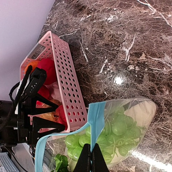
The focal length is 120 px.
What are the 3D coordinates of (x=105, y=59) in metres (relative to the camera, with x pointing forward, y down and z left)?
(0.297, -0.065, -0.047)

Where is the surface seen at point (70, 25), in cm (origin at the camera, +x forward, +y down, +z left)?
(40.8, -22.1, 5.8)

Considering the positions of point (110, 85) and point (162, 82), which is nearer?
point (162, 82)

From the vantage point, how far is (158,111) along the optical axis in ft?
0.668

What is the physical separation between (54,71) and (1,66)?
0.361m

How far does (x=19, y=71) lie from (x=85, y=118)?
1.555 feet

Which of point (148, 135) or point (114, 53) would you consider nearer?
point (148, 135)

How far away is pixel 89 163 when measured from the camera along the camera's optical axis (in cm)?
6.8

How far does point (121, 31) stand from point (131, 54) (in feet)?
0.231

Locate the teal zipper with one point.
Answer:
(96, 120)

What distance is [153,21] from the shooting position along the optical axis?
0.229 meters

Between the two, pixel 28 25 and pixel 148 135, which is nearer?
pixel 148 135

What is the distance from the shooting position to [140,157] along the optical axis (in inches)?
8.17

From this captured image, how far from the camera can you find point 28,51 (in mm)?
579

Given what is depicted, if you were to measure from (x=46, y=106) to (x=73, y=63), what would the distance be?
0.490ft

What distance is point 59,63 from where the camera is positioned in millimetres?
291

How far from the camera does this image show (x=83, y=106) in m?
0.307

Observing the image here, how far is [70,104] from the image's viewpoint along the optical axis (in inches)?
10.29
